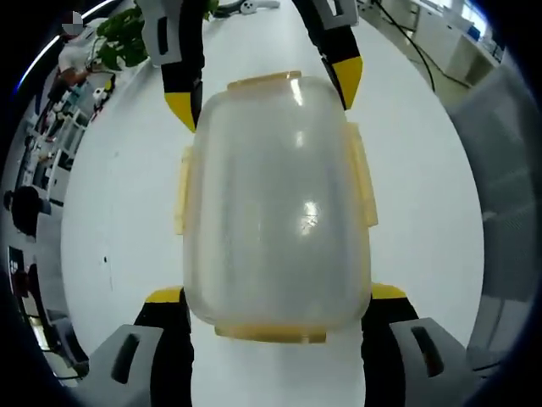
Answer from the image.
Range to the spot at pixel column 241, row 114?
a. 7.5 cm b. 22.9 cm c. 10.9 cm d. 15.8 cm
c
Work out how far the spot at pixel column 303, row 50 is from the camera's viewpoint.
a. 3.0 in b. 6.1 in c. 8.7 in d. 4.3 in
c
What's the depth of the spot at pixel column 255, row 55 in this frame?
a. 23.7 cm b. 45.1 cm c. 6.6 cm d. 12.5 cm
a
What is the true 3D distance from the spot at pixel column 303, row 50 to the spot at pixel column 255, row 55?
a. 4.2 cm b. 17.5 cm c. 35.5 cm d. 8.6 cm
d
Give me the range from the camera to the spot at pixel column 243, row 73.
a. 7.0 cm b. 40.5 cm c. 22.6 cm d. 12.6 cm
c
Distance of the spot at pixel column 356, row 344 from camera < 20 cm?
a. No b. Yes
b
